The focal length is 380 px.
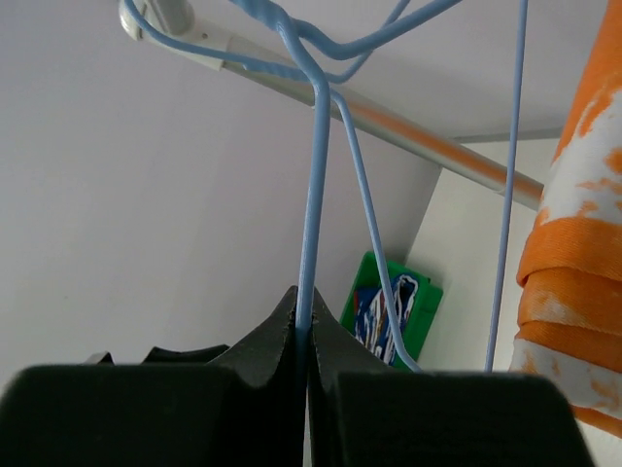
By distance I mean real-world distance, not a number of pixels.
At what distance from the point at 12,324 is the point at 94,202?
11.01 inches

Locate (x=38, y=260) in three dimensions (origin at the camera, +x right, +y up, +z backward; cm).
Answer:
(-51.3, -4.4, -70.8)

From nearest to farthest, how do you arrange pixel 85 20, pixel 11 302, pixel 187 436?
pixel 187 436 < pixel 85 20 < pixel 11 302

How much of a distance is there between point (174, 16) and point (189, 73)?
58.6 centimetres

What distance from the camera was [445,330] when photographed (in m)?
0.676

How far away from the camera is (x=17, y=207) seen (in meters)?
0.683

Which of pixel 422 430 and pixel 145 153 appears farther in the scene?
pixel 145 153

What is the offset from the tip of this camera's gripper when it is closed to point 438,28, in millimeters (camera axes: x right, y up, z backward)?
(160, 275, -313)

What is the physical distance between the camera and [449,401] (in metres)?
0.032

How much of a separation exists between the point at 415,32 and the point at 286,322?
500 millimetres

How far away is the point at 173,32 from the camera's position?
0.673ft

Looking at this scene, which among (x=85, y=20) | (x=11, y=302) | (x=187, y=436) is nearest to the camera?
(x=187, y=436)

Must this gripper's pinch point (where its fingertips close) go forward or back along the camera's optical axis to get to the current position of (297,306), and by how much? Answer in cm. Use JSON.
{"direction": "back", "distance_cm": 3.9}

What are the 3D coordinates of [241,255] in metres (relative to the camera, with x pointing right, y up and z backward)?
(-0.148, -0.040, -0.817)

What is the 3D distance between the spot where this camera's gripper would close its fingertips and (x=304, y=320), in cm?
4.6

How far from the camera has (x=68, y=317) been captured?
0.741 metres

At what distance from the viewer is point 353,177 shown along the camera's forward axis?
0.857m

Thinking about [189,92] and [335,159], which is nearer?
[189,92]

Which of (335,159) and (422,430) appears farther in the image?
(335,159)

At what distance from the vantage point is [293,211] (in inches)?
32.77

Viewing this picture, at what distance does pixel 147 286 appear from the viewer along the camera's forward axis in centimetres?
77.3

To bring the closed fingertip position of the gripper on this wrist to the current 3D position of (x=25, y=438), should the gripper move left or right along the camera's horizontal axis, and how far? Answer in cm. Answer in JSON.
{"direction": "left", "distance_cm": 1.9}

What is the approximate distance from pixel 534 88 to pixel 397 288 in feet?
1.246

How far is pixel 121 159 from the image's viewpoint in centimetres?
71.6

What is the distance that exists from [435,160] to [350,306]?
0.646 m

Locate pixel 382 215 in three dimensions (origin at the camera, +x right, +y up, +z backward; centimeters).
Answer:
(16.8, 5.0, -89.6)

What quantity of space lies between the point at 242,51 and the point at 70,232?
64.2cm
